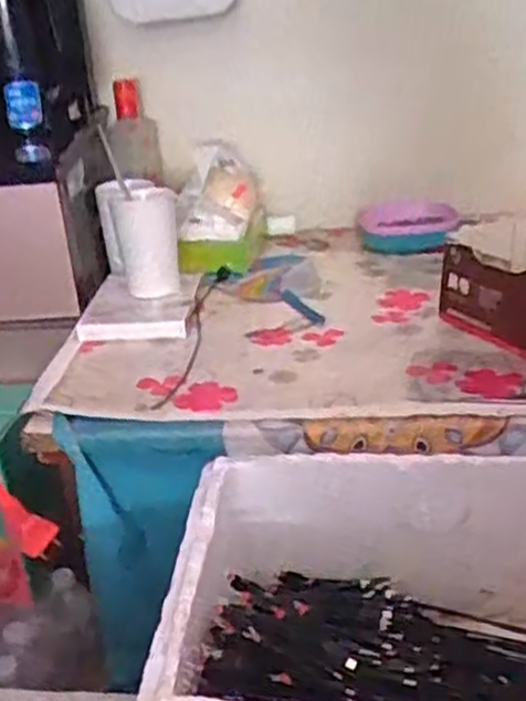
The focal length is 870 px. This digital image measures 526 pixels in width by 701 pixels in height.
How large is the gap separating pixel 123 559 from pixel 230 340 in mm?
271

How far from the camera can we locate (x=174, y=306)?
3.412ft

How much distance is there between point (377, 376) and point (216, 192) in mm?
399

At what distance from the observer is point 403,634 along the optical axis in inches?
27.15

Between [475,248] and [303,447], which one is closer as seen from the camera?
[303,447]

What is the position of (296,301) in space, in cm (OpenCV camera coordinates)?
(4.0, -5.5, 107.3)

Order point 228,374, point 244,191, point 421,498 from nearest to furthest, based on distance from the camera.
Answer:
point 421,498
point 228,374
point 244,191

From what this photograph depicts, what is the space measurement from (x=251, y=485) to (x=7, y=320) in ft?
1.407

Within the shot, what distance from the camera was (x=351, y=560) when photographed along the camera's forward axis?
2.760ft

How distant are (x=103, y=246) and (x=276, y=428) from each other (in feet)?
1.592

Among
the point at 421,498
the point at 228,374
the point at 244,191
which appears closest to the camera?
the point at 421,498

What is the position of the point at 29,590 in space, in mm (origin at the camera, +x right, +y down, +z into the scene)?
(-295, 301, 1046)

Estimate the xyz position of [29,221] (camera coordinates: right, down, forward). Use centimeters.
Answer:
(-27.1, -14.6, 102.5)

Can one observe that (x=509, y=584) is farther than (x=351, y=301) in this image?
No

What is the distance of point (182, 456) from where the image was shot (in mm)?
824

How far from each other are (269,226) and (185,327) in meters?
0.307

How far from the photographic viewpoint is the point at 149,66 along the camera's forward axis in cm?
124.6

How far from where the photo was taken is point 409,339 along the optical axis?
95.4cm

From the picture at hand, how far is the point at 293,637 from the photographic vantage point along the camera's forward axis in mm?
632

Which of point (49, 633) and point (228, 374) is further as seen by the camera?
point (49, 633)

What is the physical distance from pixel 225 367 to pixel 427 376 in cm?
20.7

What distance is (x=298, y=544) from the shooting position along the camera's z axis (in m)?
0.842

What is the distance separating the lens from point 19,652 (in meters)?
0.990
